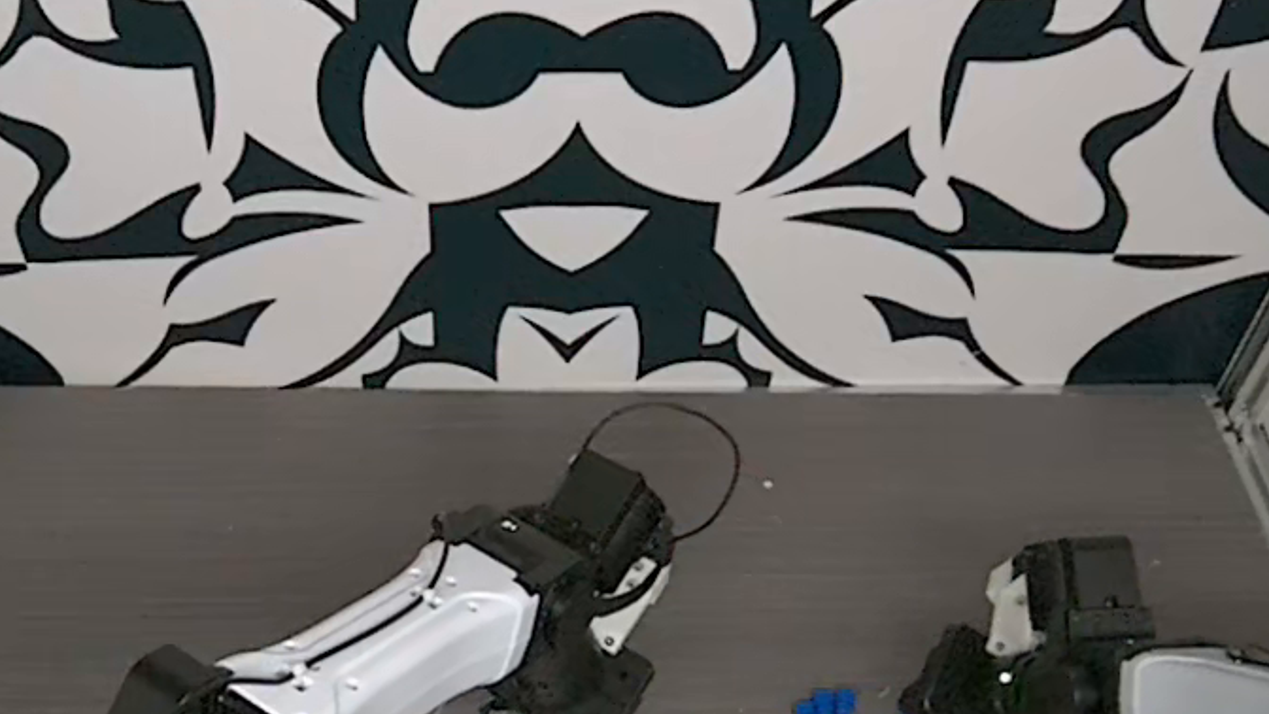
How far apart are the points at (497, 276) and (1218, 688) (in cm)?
69.3
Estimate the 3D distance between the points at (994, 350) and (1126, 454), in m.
0.144
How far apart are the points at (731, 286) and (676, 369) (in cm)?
8.9
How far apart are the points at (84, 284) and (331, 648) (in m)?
0.695
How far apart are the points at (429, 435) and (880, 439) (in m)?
0.395
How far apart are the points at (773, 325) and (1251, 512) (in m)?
0.426
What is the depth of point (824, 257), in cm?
119.5
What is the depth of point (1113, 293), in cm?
121.2
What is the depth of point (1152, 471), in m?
1.231
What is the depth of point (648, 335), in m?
1.261
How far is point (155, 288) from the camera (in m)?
1.200
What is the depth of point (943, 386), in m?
1.301
